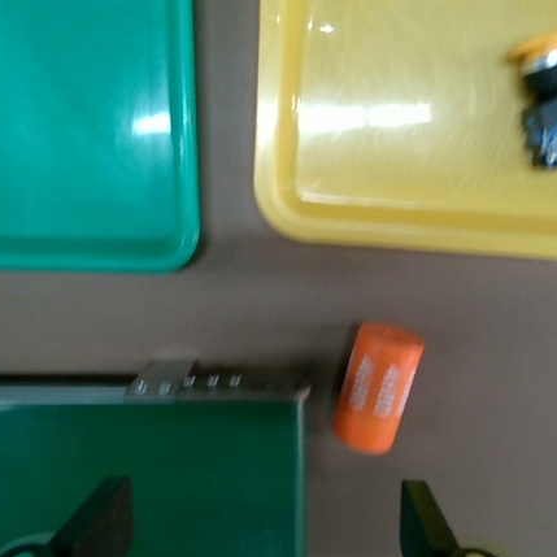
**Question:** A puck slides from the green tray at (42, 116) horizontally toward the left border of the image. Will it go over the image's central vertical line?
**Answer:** No.

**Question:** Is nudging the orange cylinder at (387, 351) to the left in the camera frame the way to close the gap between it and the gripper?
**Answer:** Yes.

